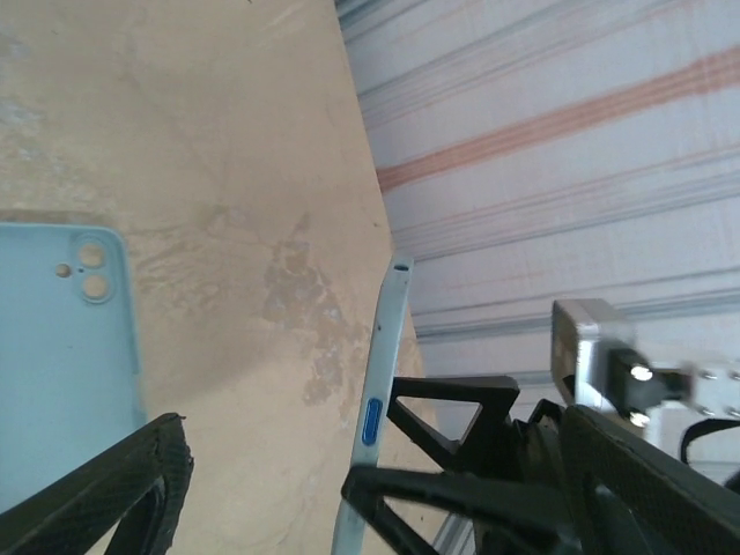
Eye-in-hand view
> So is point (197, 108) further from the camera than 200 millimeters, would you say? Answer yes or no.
Yes.
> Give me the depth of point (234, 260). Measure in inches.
About 13.5 inches.
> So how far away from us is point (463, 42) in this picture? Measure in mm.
It's 534 millimeters away.
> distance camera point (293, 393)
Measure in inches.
Its depth is about 14.7 inches.
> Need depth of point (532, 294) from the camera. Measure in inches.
About 21.9 inches.
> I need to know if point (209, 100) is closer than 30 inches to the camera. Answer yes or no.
Yes.
